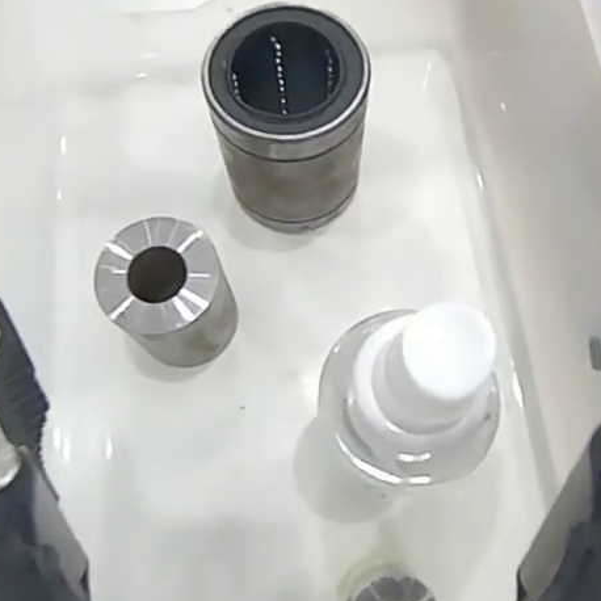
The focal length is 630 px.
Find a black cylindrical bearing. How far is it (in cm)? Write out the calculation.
Position in the image: (288, 76)
Edge pixels: (286, 5), (286, 230)
Apparent size = 230 − 5 = 225 px
True size ≈ 7.8 cm
Distance from the camera = focal length × true size ÷ apparent size = 630 × 7.8 ÷ 225 = 21.8 cm
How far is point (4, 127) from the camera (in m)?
0.25
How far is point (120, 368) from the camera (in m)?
0.23
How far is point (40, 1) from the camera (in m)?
0.22
